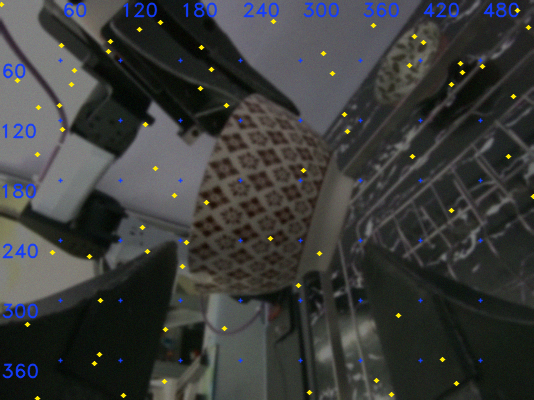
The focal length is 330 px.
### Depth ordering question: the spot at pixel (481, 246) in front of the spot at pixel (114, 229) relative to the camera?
Yep

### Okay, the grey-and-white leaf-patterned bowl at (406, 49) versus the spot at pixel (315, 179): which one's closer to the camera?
That's the spot at pixel (315, 179).

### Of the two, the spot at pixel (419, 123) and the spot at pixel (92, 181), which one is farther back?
I'd go with the spot at pixel (419, 123).

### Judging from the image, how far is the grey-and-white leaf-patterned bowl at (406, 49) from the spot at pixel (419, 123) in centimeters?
11.3 centimetres or so.

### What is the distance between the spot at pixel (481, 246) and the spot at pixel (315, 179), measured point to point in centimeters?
Roughly 28.9 centimetres.

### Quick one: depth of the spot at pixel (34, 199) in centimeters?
Roughly 42.8 centimetres.

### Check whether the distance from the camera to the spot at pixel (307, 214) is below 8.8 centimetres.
Nope

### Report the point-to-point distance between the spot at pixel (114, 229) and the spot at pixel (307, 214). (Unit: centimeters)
Just about 48.2 centimetres.

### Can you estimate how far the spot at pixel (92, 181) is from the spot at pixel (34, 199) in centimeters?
10.1 centimetres

